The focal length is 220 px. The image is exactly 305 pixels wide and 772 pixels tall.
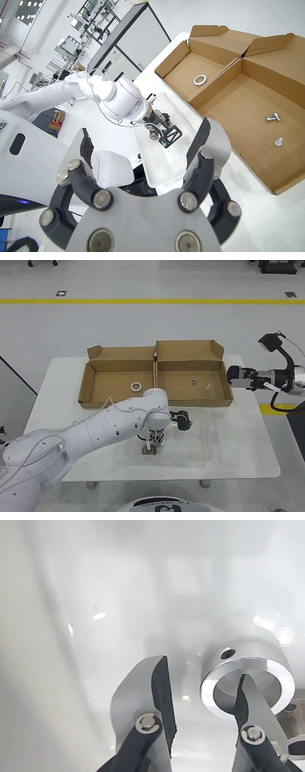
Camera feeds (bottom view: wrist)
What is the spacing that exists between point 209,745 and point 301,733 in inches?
2.96

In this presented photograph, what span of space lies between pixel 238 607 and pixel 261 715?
5.0 cm

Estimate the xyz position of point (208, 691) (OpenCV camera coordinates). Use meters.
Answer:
(0.030, 0.024, 0.114)

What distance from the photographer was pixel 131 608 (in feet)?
0.367

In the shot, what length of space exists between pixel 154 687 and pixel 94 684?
0.062 meters

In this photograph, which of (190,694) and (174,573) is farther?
(190,694)

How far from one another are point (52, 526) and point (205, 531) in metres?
0.060

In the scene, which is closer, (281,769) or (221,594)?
(281,769)

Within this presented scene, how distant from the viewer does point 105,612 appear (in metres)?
0.117

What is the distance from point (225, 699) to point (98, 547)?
0.318 ft

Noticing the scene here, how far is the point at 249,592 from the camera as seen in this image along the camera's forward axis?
0.312ft

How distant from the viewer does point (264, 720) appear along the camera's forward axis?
85 millimetres

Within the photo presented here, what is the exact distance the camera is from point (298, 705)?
114 millimetres

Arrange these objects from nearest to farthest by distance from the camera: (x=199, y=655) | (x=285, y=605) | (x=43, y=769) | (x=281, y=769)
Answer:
1. (x=281, y=769)
2. (x=285, y=605)
3. (x=199, y=655)
4. (x=43, y=769)

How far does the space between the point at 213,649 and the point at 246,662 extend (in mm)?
21

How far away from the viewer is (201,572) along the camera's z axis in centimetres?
9.6

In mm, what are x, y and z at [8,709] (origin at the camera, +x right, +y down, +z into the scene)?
(-93, 41, 155)

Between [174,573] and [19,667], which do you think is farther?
[19,667]

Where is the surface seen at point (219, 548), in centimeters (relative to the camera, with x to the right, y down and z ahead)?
(2.6, -3.9, 8.9)

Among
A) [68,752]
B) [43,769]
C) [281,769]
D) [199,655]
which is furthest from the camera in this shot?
[68,752]

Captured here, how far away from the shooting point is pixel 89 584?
110 mm

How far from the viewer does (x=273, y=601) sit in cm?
9.4

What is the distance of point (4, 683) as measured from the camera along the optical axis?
0.152 m
